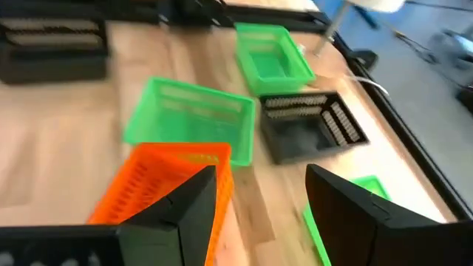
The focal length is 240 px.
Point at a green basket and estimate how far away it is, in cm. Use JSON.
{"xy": [186, 113], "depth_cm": 36.7}
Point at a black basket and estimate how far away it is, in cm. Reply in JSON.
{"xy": [311, 128], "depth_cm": 42.5}
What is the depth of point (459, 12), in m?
3.571
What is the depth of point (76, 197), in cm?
27.0
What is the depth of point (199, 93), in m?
0.341
